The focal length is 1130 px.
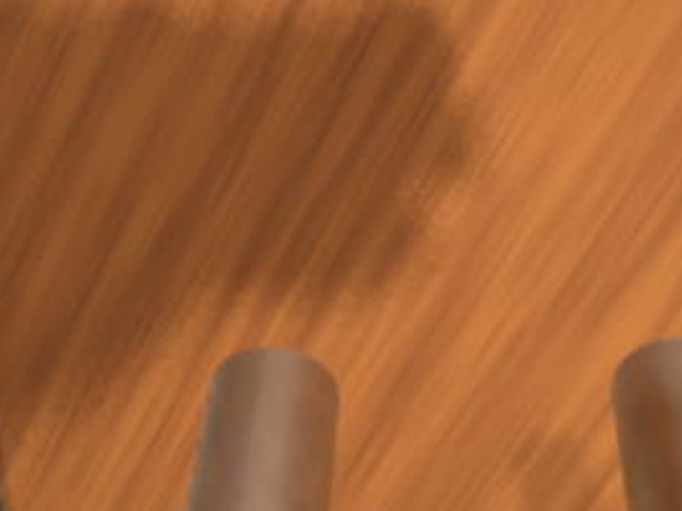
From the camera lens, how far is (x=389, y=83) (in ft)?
0.651

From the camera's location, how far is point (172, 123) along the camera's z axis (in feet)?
0.686

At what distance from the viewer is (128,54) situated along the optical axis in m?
0.207

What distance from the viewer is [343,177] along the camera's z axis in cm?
20.5

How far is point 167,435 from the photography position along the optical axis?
0.229 meters
